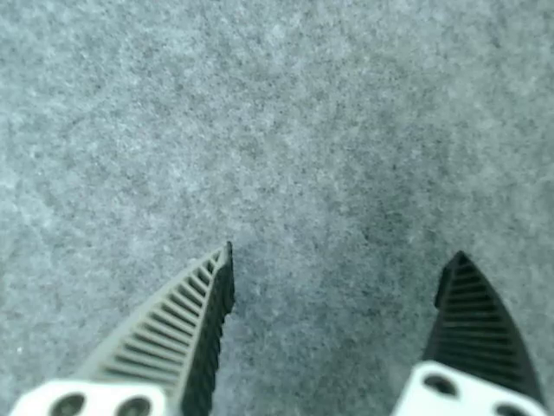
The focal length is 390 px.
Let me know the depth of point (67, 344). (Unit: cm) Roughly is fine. around 13 cm
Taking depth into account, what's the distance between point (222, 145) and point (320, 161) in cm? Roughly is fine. around 4 cm
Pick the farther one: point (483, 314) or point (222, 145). point (222, 145)
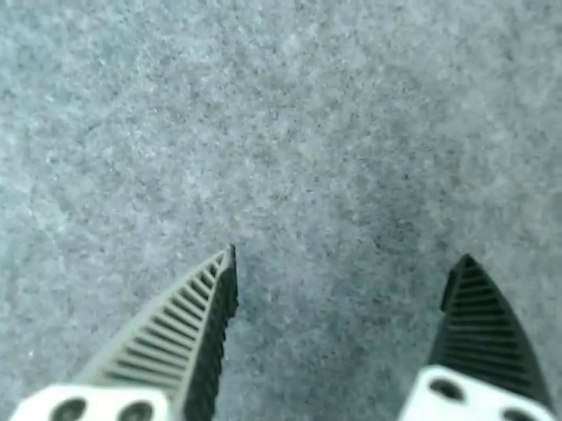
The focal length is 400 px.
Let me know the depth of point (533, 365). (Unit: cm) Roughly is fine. around 8 cm
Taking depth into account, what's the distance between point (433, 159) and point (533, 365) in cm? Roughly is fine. around 8 cm
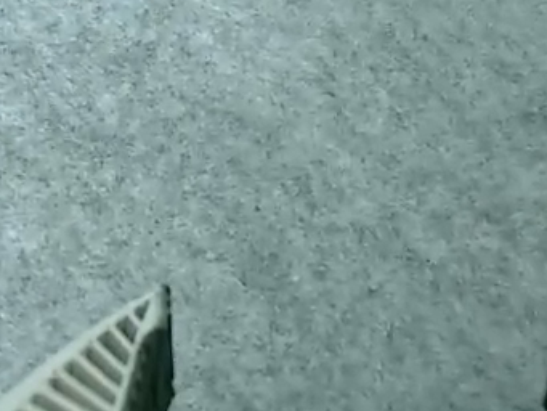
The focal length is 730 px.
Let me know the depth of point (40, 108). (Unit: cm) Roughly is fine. around 21 cm
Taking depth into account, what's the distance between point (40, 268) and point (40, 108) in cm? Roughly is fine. around 5 cm
